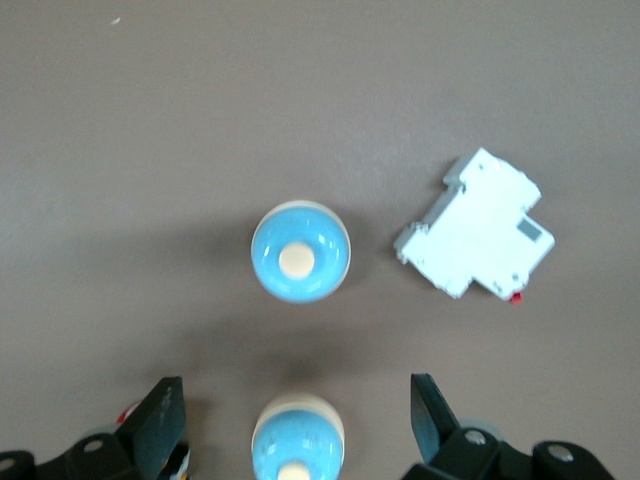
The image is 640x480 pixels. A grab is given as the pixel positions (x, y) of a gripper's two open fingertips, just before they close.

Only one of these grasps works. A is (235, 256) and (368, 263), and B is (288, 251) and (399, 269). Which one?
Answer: A

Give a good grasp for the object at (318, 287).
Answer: [[244, 216], [357, 284]]

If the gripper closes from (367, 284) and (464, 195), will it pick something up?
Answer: No

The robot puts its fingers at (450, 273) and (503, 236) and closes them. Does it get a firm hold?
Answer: No

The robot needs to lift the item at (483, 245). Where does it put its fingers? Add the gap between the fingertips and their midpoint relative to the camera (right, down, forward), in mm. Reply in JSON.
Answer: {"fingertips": [[468, 291], [509, 160]], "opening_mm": 85, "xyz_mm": [104, -9, 240]}

